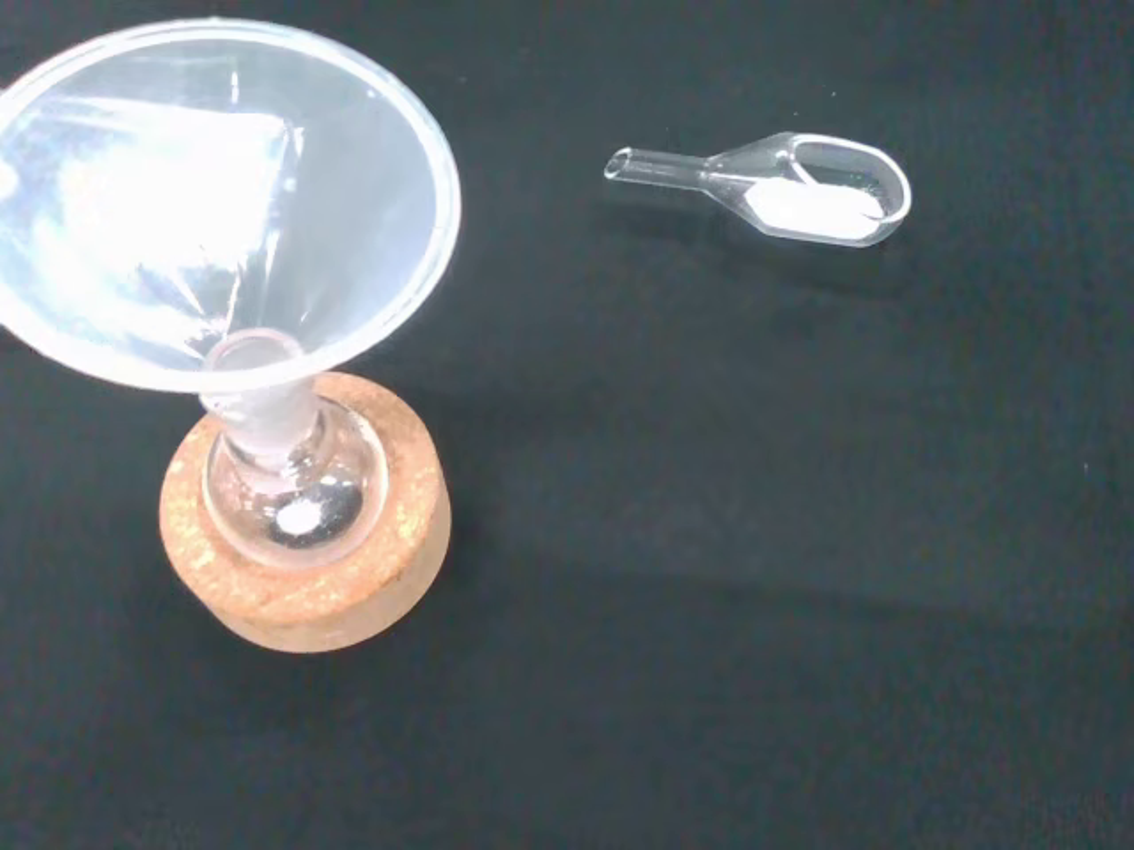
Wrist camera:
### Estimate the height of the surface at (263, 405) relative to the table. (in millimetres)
88 millimetres

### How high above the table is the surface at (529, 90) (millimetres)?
0 millimetres

